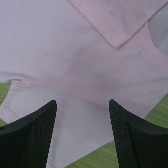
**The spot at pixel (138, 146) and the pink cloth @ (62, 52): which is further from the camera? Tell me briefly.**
The pink cloth @ (62, 52), I'd say.

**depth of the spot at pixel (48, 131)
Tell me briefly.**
It's 0.122m away.

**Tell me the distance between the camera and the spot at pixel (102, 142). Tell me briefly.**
0.230m.

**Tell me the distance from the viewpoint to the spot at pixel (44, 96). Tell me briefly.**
About 0.236m.

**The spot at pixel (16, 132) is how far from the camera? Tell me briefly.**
About 0.070m.

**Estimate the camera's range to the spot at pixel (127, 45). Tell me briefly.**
That's 0.202m.

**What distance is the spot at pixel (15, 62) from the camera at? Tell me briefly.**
The depth is 0.236m.

